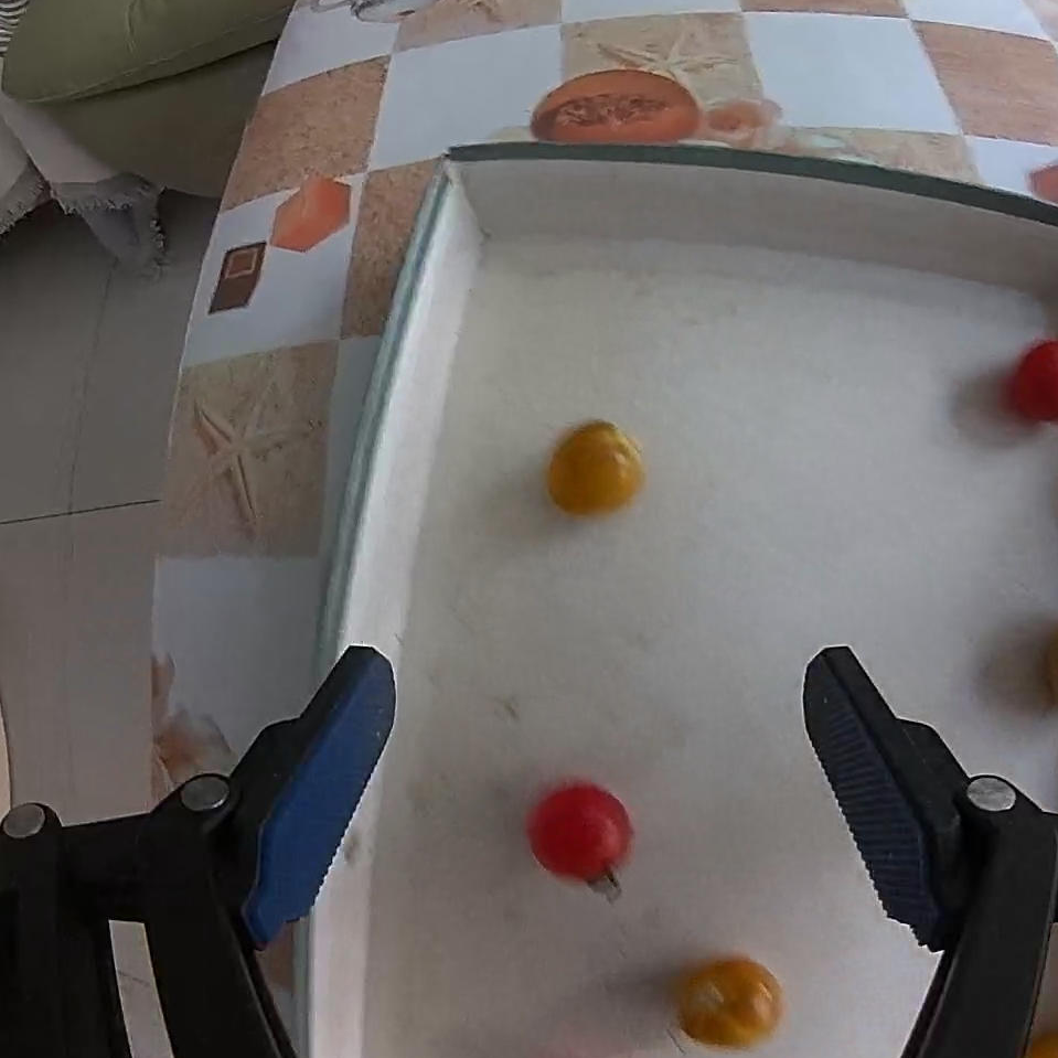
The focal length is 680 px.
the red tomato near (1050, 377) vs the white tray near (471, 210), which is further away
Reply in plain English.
Of the red tomato near (1050, 377) and the white tray near (471, 210), the one sitting further away is the white tray.
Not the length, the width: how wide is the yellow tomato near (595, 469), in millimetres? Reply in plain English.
The physical width of the yellow tomato near (595, 469) comes out to 22 millimetres.
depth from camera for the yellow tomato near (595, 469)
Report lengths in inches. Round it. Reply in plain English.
In camera coordinates, the yellow tomato near (595, 469) has a depth of 6 inches.
